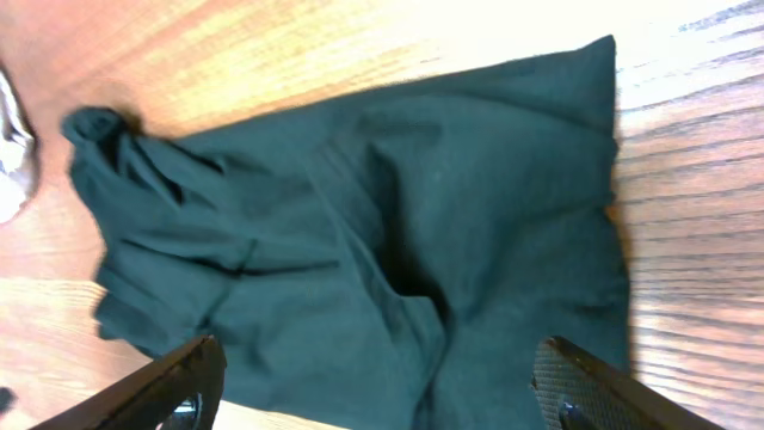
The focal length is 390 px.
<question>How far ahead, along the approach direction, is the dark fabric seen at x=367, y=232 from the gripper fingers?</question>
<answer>Approx. 0.129 meters.</answer>
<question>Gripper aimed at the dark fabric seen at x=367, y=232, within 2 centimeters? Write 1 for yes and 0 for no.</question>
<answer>0</answer>
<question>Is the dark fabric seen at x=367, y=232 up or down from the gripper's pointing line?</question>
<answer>Down.</answer>
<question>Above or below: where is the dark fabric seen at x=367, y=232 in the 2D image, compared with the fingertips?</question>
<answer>Above.</answer>
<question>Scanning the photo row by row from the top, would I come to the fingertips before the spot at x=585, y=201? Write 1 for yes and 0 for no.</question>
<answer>0.</answer>
